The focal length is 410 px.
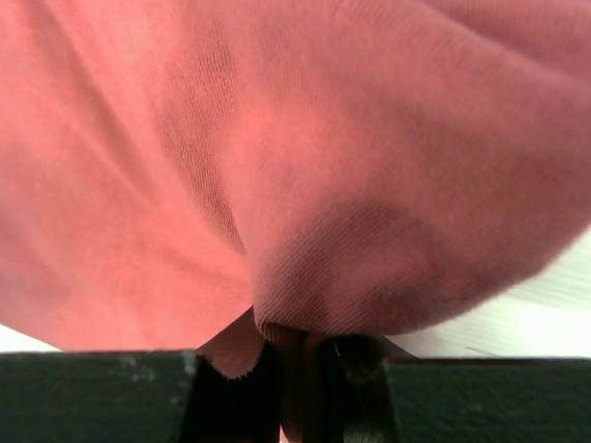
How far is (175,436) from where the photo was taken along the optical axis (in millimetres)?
30

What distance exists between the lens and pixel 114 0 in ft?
0.41

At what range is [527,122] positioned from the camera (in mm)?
94

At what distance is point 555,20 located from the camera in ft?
0.32

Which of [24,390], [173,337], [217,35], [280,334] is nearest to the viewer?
[24,390]

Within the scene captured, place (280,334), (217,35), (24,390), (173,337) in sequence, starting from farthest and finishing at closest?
1. (173,337)
2. (217,35)
3. (280,334)
4. (24,390)

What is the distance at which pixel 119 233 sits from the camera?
7.03 inches

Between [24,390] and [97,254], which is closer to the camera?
[24,390]

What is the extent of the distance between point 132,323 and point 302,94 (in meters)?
0.13

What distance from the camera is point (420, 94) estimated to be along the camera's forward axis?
0.10 m

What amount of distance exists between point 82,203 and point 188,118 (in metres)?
0.08

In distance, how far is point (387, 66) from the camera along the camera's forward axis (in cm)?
9.7

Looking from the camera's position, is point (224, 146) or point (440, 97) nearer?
point (440, 97)

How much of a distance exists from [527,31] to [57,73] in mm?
155

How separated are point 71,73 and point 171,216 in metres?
0.06

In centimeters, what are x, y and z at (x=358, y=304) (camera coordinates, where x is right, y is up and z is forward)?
(1.5, -1.9, 9.4)

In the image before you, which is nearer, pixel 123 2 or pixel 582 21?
pixel 582 21

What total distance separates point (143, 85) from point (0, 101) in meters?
0.08

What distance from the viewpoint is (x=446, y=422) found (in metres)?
0.03

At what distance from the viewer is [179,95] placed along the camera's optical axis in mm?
125

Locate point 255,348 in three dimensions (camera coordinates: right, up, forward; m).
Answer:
(-0.008, -0.025, 0.081)

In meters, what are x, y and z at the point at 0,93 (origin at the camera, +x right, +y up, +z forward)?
(-0.120, 0.052, 0.169)

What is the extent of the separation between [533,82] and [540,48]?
11mm
